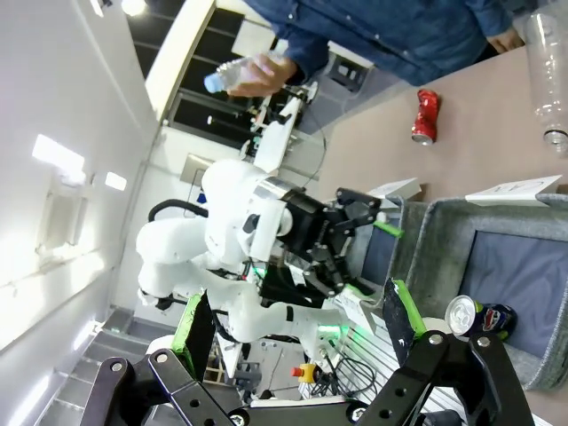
the table at pixel (483, 133) or the red can at pixel (425, 114) in front: table
the point at (258, 44)-the point at (445, 89) closer to camera: point at (445, 89)
depth excess of the point at (206, 57) over the point at (339, 176) (cm): 360
